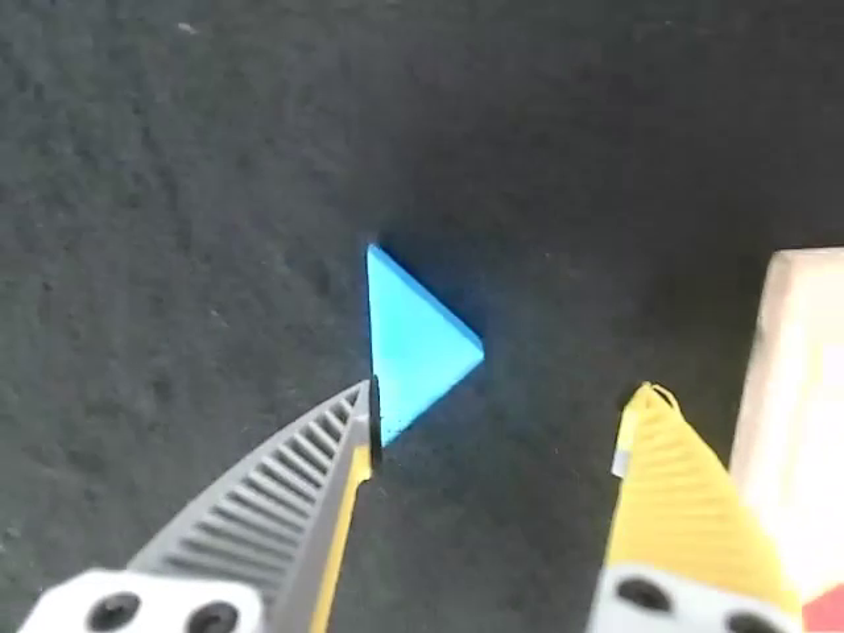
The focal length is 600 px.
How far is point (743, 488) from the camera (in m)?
0.146
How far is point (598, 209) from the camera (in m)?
0.119
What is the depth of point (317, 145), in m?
0.112
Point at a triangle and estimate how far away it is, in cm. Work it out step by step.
Pixel: (416, 344)
Edge pixels: (371, 355), (484, 352)
Size in the image = sqrt((484 - 371)^2 + (355 - 352)^2) = 113 px
Actual size: about 2.3 cm
Distance from the camera = focal length * actual size / size in the image = 600 * 2.3 / 113 = 12.2 cm
